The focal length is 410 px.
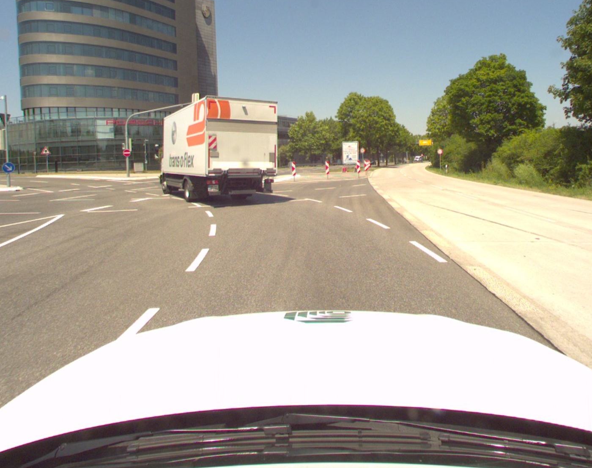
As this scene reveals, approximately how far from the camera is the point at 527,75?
37.2 meters

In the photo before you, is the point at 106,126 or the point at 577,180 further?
the point at 106,126

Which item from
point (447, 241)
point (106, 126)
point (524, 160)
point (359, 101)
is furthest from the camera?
point (359, 101)

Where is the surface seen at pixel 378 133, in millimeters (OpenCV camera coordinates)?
(14234, -16971, 67681)

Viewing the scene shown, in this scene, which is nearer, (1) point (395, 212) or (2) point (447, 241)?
(2) point (447, 241)

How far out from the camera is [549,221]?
9.67 meters

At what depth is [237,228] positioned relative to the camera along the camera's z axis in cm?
931

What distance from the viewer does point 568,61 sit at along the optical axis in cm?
1903

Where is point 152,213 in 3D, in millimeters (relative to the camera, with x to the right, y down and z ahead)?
(-4266, -640, 12562)

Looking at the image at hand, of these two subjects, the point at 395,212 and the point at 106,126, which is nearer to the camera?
the point at 395,212

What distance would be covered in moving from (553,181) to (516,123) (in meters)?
14.9

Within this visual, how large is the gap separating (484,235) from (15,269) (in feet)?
26.2

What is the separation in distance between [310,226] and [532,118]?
36423 mm

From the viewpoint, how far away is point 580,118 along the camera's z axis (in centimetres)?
2213

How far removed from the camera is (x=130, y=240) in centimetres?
832

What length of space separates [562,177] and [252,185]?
17491mm

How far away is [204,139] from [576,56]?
2049cm

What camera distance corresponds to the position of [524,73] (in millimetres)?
35027

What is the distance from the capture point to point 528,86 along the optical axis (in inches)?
1375

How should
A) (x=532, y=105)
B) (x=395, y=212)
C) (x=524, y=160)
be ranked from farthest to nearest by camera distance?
1. (x=532, y=105)
2. (x=524, y=160)
3. (x=395, y=212)

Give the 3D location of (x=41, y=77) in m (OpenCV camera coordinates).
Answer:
(-41.85, -25.46, 65.70)

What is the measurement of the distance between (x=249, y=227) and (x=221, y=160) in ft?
14.0

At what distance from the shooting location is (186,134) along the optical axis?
15204 millimetres
